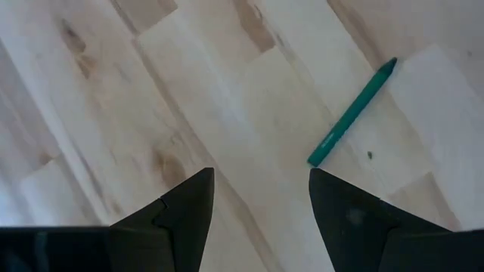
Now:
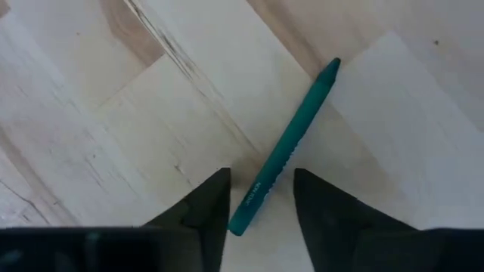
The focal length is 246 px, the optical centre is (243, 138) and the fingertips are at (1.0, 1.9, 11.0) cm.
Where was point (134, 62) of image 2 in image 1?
[254, 49]
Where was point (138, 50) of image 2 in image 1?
[257, 41]
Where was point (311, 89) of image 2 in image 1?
[373, 78]
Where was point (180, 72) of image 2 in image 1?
[284, 58]
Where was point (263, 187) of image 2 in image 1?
[334, 136]
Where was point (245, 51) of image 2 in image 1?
[329, 47]
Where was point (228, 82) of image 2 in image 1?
[316, 67]
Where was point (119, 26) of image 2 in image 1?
[247, 24]
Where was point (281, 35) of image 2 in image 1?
[356, 39]
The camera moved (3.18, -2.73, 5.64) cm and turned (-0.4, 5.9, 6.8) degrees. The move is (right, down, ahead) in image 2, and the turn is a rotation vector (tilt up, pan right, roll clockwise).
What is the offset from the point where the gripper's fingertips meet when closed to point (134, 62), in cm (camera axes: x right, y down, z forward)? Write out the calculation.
In image 1: (254, 49)
Lens distortion: small
Without the rotation = (254, 49) rotated by (0.4, -5.9, -6.8) degrees = (218, 48)
Shift in x = 218 - 134 = 84 px
Pixels from centre = 218 - 243 = -25 px
Depth = (focal length · move right - pixels from centre · move ahead) / shift = (246 · 3.18 - (-25) · 5.64) / 84 = (782.28 - (-141)) / 84 = 923.28 / 84 = 11.0 cm
Right of the camera = (x - centre x) · depth / focal length = (134 - 243) · 11.0 / 246 = -4.9 cm
Down from the camera = (y - centre y) · depth / focal length = (62 - 138) · 11.0 / 246 = -3.4 cm
From the fingertips = (right, down, depth) - fingertips = (-4.9, -3.4, 11.0) - (1.0, 1.9, 11.0) = (-5.9, -5.3, 0.0) cm
Between the fingers? no
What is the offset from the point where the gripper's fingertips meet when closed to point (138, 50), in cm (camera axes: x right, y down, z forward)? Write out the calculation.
In image 1: (257, 41)
Lens distortion: small
Without the rotation = (257, 41) rotated by (0.4, -5.9, -6.8) degrees = (220, 39)
Shift in x = 220 - 138 = 82 px
Pixels from centre = 220 - 243 = -23 px
Depth = (focal length · move right - pixels from centre · move ahead) / shift = (246 · 3.18 - (-23) · 5.64) / 82 = (782.28 - (-129.72)) / 82 = 912 / 82 = 11.1 cm
Right of the camera = (x - centre x) · depth / focal length = (138 - 243) · 11.1 / 246 = -4.7 cm
Down from the camera = (y - centre y) · depth / focal length = (50 - 138) · 11.1 / 246 = -4.0 cm
From the fingertips = (right, down, depth) - fingertips = (-4.7, -4.0, 11.1) - (1.0, 1.9, 11.0) = (-5.7, -5.9, 0.1) cm
Between the fingers? no
